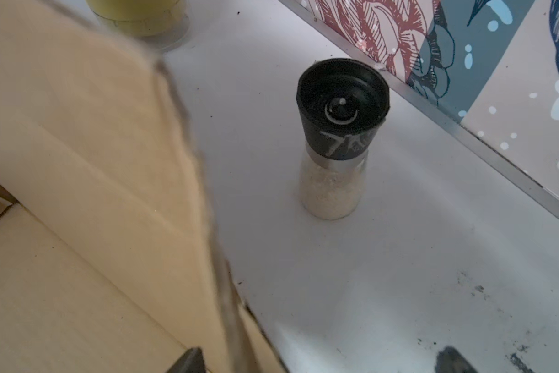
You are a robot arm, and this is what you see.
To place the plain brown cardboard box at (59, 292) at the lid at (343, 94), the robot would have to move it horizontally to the right in the image.
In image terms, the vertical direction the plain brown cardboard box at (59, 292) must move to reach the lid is up.
